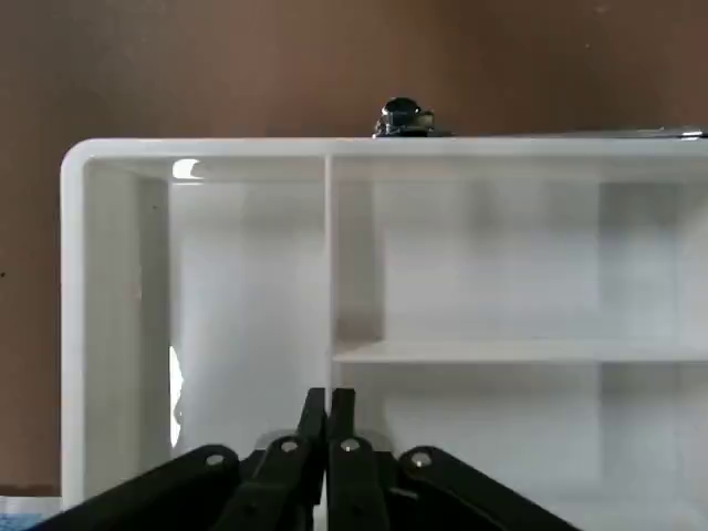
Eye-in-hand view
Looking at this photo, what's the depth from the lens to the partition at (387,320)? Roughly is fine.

~17 cm

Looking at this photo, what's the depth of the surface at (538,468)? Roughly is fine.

~17 cm

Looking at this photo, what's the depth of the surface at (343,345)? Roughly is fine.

~17 cm

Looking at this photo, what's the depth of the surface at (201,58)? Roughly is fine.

~28 cm

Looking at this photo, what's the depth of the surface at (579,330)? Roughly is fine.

~17 cm

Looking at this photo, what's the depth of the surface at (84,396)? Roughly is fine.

~14 cm

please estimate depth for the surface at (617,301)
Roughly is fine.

~17 cm

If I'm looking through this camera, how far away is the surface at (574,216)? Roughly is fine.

~17 cm

